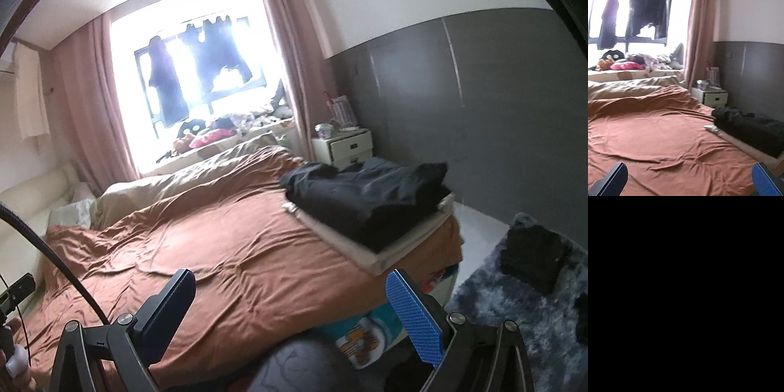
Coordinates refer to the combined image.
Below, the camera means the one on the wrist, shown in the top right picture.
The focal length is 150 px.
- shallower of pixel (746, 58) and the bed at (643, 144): the bed at (643, 144)
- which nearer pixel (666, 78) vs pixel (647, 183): pixel (647, 183)
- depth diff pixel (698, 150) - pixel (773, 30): -76.6 cm
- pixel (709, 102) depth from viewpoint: 185.0 cm
